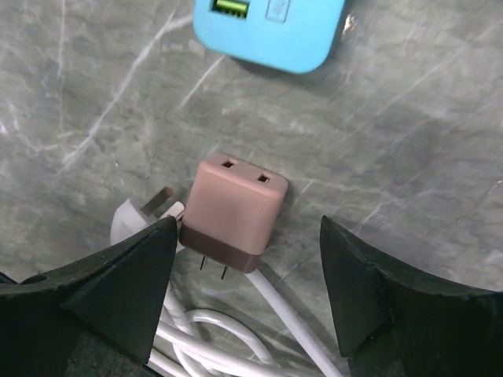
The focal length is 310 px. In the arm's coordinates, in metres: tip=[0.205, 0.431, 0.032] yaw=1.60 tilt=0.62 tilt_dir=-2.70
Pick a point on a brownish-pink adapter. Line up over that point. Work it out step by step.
Brownish-pink adapter: pixel (234, 202)
Spot straight below the gripper: (246, 225)
Gap right in the image ≈ -0.002 m
Gap up in the image ≈ 0.015 m
Image right, in the arm's axes = (cos(yaw), sin(yaw)) = (cos(1.60), sin(1.60)) = (-0.029, 1.000)
Image up, in the arm's axes = (-sin(yaw), cos(yaw)) = (-1.000, -0.029)
Move = gap right × image right + gap up × image up = -0.002 × (-0.029, 1.000) + 0.015 × (-1.000, -0.029) = (-0.015, -0.002) m
Goal = tip + move = (0.205, 0.431) + (-0.015, -0.002) = (0.190, 0.429) m
Length of the move = √((-0.015)² + (-0.002)²) = 0.015 m
Lined up before the move (within 0.02 m)? 0.015 < 0.02, so yes
